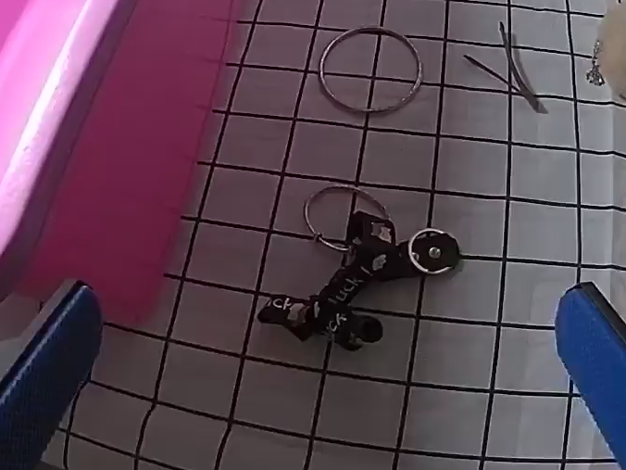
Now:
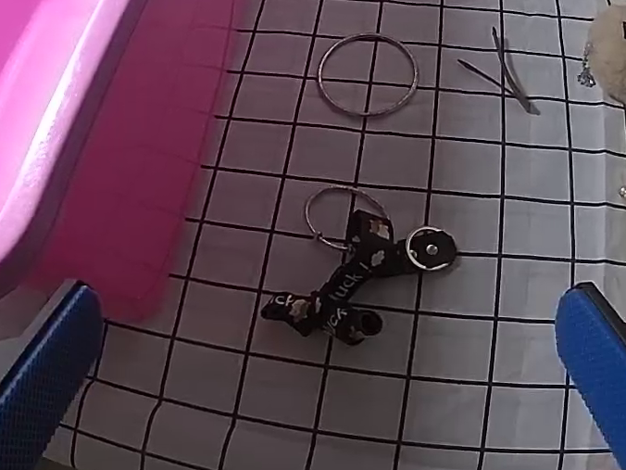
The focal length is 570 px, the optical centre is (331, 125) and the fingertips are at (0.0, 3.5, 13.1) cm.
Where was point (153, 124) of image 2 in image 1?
[148, 120]
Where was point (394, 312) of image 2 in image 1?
[394, 316]
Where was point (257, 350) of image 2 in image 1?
[254, 354]
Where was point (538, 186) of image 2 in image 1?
[545, 188]
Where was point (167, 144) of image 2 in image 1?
[165, 138]
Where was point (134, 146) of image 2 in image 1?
[129, 143]
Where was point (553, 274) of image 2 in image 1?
[558, 279]
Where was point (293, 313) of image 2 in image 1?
[291, 317]
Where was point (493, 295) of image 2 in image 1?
[496, 300]
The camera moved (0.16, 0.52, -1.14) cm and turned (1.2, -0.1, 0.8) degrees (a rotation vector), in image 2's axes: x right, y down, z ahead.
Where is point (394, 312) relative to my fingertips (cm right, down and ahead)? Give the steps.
In image 1: (394, 316)
Lens distortion: too large to triangulate
Depth ≈ 31.9 cm
Right of the camera ≈ 3.7 cm
Down from the camera ≈ 10.9 cm
From the fingertips = (right, down, depth) - fingertips = (3.7, 10.9, 31.9) - (0.0, 3.5, 13.1) = (3.7, 7.4, 18.8) cm
Is that point where the fingertips would close? no
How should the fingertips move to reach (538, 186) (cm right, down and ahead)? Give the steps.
In image 1: (545, 188)
Lens distortion: small
Without the rotation = (545, 188) rotated by (-1.2, 0.1, -0.8) degrees = (548, 197)
Disparity in y = 197 - 186 = 11 px
Pixels from centre = 197 - 125 = 72 px
Depth = (focal length · move down - pixels from centre · move ahead) / disparity = (570 · 0.52 - 72 · (-1.14)) / 11 = (296.4 - (-82.08)) / 11 = 378.48 / 11 = 34.4 cm
Right of the camera ≈ 13.2 cm
Down from the camera ≈ 3.9 cm
From the fingertips = (right, down, depth) - fingertips = (13.2, 3.9, 34.4) - (0.0, 3.5, 13.1) = (13.2, 0.4, 21.3) cm
Is that point where the fingertips would close? no
